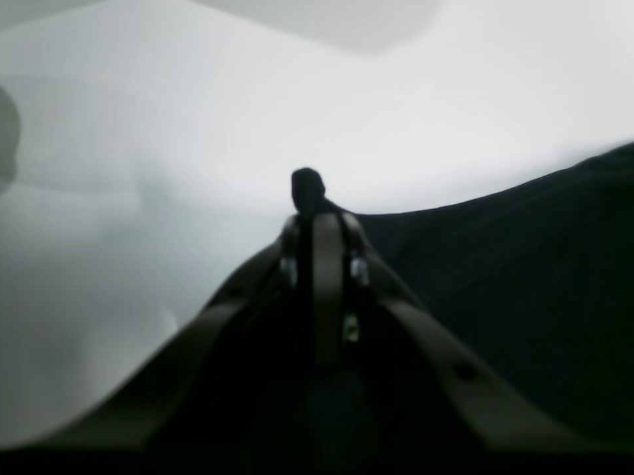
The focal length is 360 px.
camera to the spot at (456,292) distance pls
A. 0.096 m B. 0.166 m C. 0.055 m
B.
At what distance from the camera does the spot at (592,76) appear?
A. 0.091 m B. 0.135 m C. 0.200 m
C.
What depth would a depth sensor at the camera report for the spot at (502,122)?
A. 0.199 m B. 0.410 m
A.
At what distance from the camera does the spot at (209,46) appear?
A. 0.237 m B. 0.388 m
A.
